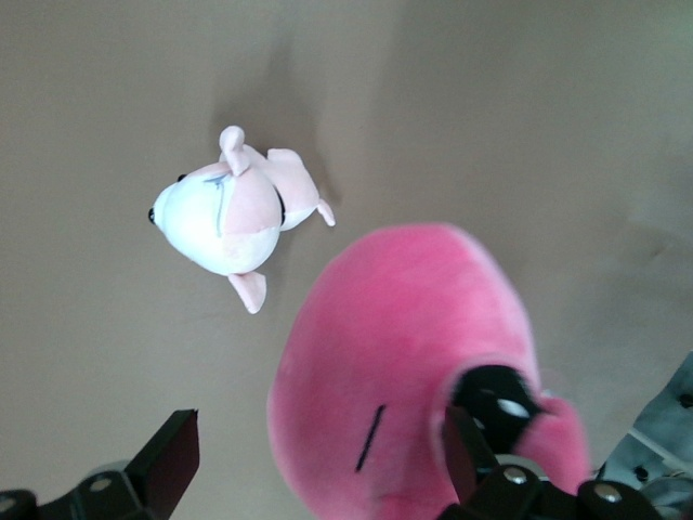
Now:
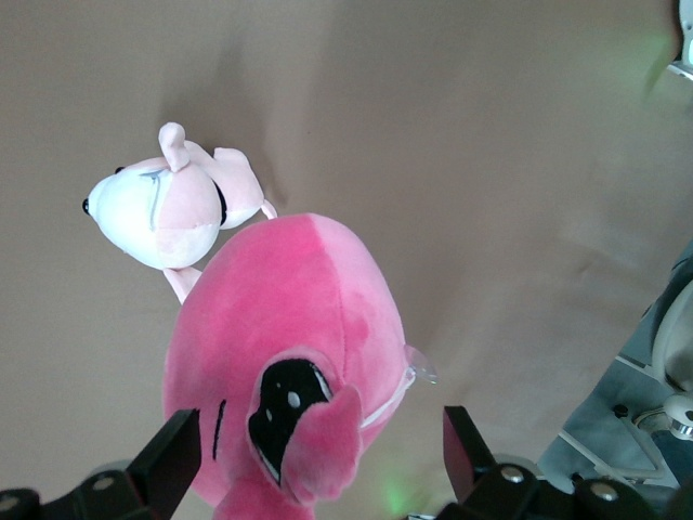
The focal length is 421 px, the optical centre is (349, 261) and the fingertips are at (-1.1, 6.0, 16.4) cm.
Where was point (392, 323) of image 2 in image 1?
[529, 329]
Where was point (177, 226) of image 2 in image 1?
[242, 231]
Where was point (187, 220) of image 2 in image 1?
[252, 224]
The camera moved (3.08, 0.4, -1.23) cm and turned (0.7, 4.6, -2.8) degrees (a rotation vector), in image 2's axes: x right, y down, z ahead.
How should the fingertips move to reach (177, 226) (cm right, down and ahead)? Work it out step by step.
In image 1: (242, 231)
Lens distortion: small
With the camera's turn undone = (242, 231) rotated by (-0.7, -4.6, 2.8) degrees = (207, 229)
Disparity in x = 207 − 177 = 30 px
Pixels from centre = 207 − 349 = -142 px
Depth = (focal length × move right − pixels from centre × move ahead) ÷ disparity = (421 × 3.08 − (-142) × (-1.23)) ÷ 30 = (1296.68 − 174.66) ÷ 30 = 1122.02 ÷ 30 = 37.4 cm
Right of the camera ≈ -15.4 cm
Down from the camera ≈ -3.1 cm
From the fingertips = (right, down, depth) − fingertips = (-15.4, -3.1, 37.4) − (-1.1, 6.0, 16.4) = (-14.3, -9.1, 21.0) cm
Between the fingers? no
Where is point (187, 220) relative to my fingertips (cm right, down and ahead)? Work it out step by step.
In image 1: (252, 224)
Lens distortion: small
With the camera's turn undone = (252, 224) rotated by (-0.7, -4.6, 2.8) degrees = (218, 223)
Disparity in x = 218 − 187 = 31 px
Pixels from centre = 218 − 349 = -131 px
Depth = (focal length × move right − pixels from centre × move ahead) ÷ disparity = (421 × 3.08 − (-131) × (-1.23)) ÷ 31 = (1296.68 − 161.13) ÷ 31 = 1135.55 ÷ 31 = 36.6 cm
Right of the camera = (x − centre x) × depth ÷ focal length = (187 − 349) × 36.6 ÷ 421 = -14.1 cm
Down from the camera = (y − centre y) × depth ÷ focal length = (220 − 261) × 36.6 ÷ 421 = -3.6 cm
From the fingertips = (right, down, depth) − fingertips = (-14.1, -3.6, 36.6) − (-1.1, 6.0, 16.4) = (-13.0, -9.6, 20.2) cm
Between the fingers? no
